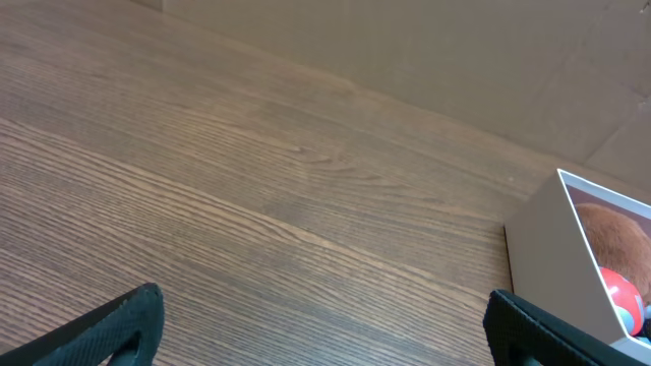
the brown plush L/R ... right
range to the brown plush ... 286 mm
